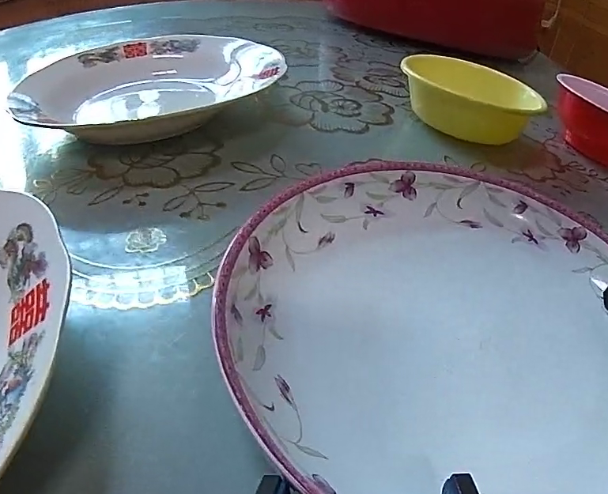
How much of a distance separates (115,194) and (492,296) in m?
0.206

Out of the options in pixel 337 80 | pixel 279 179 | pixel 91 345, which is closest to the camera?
pixel 91 345

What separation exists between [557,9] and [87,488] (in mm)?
2010

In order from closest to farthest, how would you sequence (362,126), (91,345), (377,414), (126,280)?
(377,414), (91,345), (126,280), (362,126)

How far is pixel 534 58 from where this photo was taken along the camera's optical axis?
0.732 meters

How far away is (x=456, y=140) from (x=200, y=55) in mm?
223

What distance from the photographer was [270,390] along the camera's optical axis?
0.155 metres

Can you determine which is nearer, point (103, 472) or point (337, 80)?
point (103, 472)

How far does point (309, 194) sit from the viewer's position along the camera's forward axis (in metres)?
0.221

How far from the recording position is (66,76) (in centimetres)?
34.9

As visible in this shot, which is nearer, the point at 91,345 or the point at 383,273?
the point at 91,345

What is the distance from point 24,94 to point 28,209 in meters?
0.184

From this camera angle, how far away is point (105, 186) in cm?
26.9

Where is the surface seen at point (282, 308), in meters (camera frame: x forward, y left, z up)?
(0.186, 0.008, -0.024)

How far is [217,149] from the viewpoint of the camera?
308 mm

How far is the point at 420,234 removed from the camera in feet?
0.764

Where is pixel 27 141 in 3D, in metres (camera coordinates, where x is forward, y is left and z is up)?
(0.318, 0.207, 0.089)

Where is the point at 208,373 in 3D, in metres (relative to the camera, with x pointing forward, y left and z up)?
(0.171, 0.035, -0.045)

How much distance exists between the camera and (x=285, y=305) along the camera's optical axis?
0.187 m

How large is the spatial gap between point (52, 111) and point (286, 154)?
0.581 ft

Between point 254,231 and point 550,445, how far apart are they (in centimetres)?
14.1

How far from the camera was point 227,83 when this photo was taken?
363 mm

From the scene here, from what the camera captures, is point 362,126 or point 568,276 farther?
point 362,126
